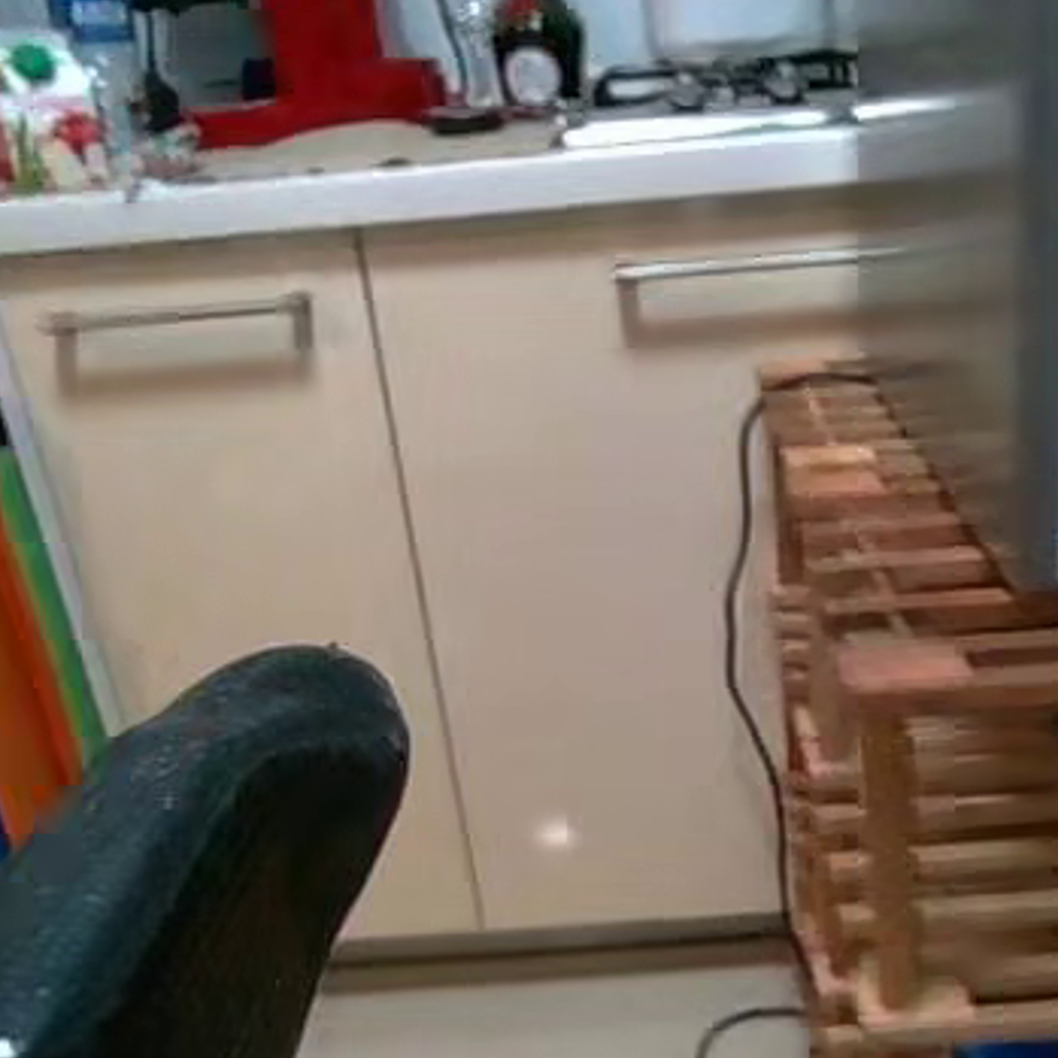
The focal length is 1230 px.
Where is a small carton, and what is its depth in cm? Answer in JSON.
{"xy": [34, 104], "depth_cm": 88.2}
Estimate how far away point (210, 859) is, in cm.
6.9
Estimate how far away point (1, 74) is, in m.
0.87
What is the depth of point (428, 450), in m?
0.97
